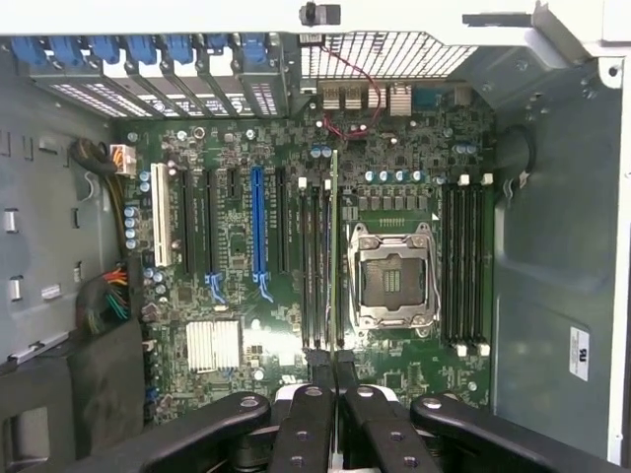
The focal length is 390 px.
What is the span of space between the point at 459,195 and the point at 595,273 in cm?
13.9

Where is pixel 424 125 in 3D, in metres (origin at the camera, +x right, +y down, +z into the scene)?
(0.095, -0.100, 0.335)

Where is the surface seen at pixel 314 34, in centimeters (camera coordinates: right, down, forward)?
(0.0, -10.1, 18.9)

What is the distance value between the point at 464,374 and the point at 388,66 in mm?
272

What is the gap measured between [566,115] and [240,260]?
0.261m

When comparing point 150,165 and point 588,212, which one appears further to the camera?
point 150,165

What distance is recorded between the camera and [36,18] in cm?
17.7

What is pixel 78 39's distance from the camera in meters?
0.210

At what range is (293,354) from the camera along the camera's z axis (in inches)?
13.62

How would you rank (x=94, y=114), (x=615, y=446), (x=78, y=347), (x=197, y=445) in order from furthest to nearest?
(x=94, y=114) > (x=78, y=347) > (x=615, y=446) > (x=197, y=445)

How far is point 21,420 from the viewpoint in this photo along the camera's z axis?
0.694 feet

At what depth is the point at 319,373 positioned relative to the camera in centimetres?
12.9

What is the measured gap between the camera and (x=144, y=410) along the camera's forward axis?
334mm

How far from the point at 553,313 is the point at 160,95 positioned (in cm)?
30.8

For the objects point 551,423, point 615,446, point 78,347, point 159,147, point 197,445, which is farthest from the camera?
point 159,147

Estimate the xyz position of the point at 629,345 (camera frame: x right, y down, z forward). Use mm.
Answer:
(162, 54, 198)

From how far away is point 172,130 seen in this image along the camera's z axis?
329 millimetres

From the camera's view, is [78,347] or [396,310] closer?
[78,347]

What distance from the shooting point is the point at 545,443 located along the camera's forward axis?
0.082 meters

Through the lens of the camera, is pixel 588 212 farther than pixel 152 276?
No

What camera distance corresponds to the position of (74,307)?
270mm

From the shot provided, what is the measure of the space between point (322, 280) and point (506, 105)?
0.643ft

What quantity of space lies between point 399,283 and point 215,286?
0.159 metres
